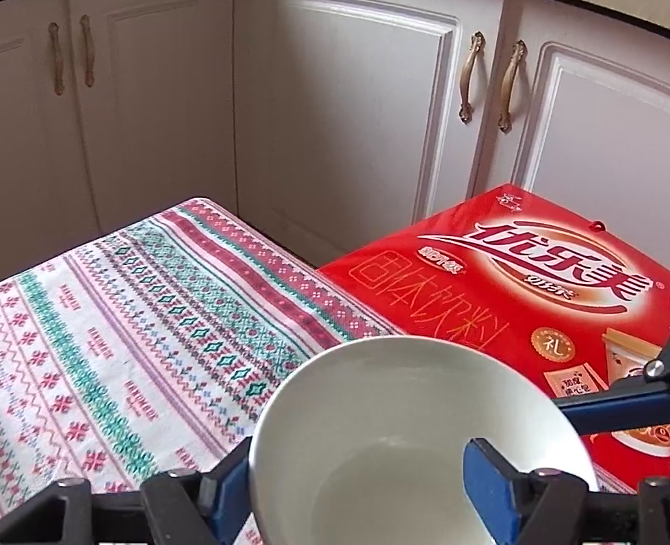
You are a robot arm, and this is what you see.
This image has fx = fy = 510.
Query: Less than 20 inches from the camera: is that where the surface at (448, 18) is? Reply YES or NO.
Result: NO
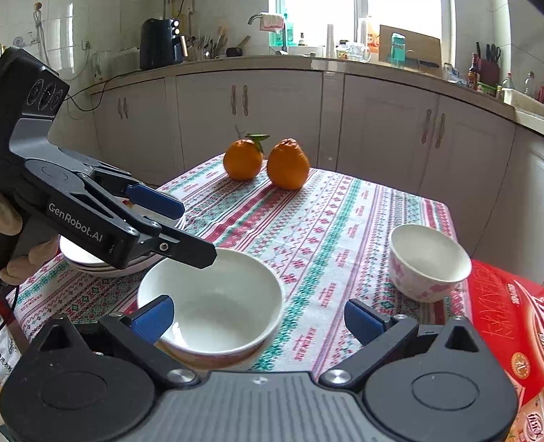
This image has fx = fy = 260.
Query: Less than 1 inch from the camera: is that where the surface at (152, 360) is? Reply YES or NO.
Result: NO
